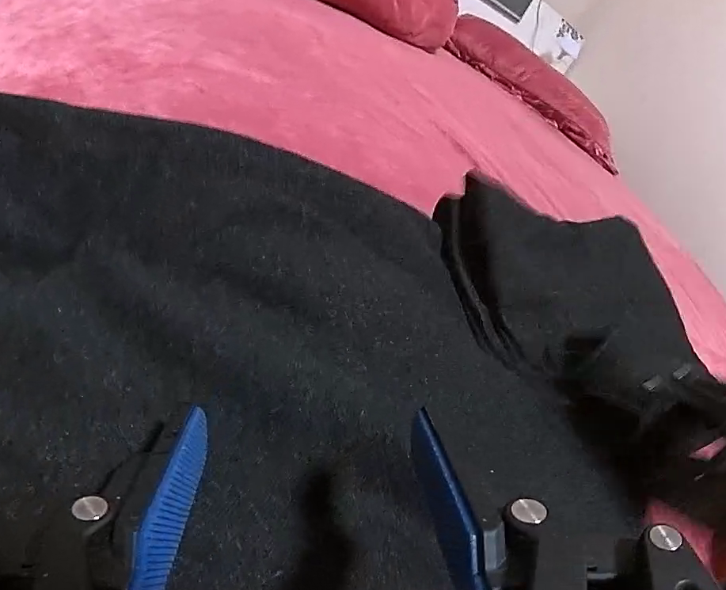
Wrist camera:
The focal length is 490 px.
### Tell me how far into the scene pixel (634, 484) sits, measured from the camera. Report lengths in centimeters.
24.0 centimeters

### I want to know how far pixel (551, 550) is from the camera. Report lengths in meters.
0.068 meters

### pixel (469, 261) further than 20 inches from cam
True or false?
false

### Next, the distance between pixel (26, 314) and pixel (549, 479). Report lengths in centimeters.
22.7 centimeters

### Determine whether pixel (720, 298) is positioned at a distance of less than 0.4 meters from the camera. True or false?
false

